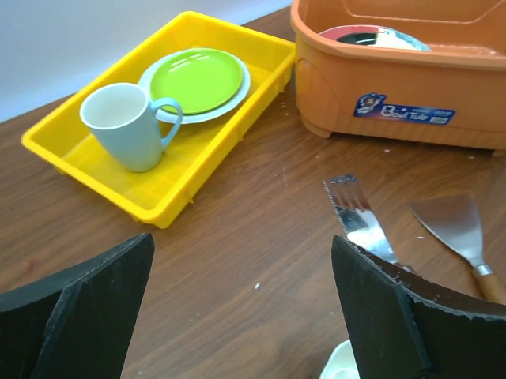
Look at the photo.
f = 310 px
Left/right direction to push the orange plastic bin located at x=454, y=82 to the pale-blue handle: left.
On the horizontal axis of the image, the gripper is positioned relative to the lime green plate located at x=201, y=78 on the right.
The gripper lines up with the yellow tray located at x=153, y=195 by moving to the left.
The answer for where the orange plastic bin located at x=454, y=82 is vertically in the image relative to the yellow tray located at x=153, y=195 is up.
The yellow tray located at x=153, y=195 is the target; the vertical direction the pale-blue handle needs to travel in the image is down.
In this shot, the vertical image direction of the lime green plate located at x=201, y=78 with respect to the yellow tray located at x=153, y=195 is up.
